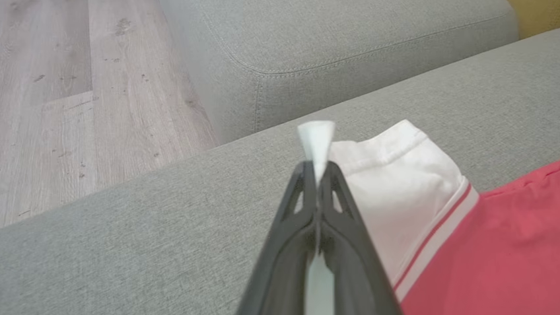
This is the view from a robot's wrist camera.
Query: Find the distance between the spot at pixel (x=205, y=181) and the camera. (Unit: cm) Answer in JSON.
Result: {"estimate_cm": 26.5}
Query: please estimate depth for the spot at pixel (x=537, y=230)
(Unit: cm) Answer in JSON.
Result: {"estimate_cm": 18.3}
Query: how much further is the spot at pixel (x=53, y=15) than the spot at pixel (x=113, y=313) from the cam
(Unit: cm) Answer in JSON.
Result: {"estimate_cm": 113.6}
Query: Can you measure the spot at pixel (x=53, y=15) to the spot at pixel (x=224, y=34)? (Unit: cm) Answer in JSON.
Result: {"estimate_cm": 123.6}
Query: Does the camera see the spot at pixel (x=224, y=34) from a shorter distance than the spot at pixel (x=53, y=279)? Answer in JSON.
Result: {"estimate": false}
